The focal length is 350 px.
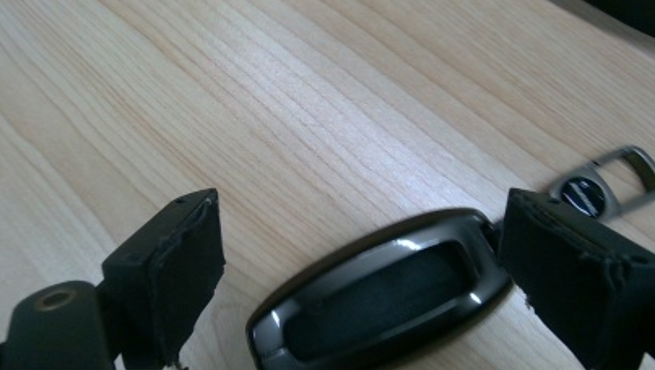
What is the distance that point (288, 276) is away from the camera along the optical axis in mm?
131

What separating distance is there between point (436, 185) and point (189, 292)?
3.77 inches

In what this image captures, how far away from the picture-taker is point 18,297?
0.446 feet

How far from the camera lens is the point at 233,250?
0.440 ft

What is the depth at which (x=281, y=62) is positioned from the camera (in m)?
0.15

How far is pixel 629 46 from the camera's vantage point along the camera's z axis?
0.470 feet

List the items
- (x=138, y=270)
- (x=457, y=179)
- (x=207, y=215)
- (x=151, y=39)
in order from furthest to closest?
(x=151, y=39) > (x=457, y=179) > (x=207, y=215) > (x=138, y=270)

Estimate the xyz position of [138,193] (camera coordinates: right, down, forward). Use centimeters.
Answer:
(-7.6, 0.4, 14.2)

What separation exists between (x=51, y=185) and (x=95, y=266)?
41 millimetres

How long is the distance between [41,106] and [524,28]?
212mm

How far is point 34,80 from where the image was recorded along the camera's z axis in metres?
0.16

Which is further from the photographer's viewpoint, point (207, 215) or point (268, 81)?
point (268, 81)

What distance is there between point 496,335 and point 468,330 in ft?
0.05

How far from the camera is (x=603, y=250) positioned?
0.06 metres

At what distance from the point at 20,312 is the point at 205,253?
0.03m

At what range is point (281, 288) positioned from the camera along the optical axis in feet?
0.40

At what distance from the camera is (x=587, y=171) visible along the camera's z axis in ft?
0.43

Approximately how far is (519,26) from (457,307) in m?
0.12

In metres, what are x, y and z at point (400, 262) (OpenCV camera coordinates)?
(0.023, 0.025, 0.113)

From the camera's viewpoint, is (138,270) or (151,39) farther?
(151,39)

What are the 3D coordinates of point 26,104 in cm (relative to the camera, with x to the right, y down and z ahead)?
(-13.3, -3.5, 15.6)

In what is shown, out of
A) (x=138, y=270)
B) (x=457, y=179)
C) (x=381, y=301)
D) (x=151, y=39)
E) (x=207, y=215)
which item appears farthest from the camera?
(x=151, y=39)
